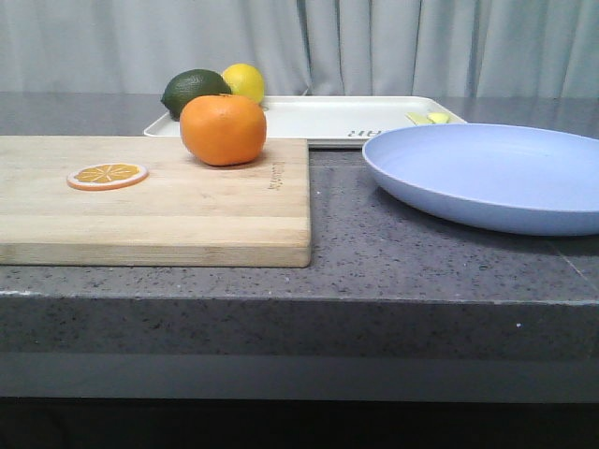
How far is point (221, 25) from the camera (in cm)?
78.7
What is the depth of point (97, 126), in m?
0.863
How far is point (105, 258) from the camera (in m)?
0.269
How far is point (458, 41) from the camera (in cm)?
81.5
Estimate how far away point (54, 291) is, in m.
0.248
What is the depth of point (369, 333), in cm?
25.2
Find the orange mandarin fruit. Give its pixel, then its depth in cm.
(214, 129), 36.7 cm
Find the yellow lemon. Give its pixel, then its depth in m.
(242, 79), 0.644 m
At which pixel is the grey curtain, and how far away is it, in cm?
(297, 48), 79.4 cm
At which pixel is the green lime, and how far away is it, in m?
(186, 85), 0.588 m
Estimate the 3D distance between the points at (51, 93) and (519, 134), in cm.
79.0
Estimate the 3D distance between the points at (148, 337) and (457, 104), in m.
0.746
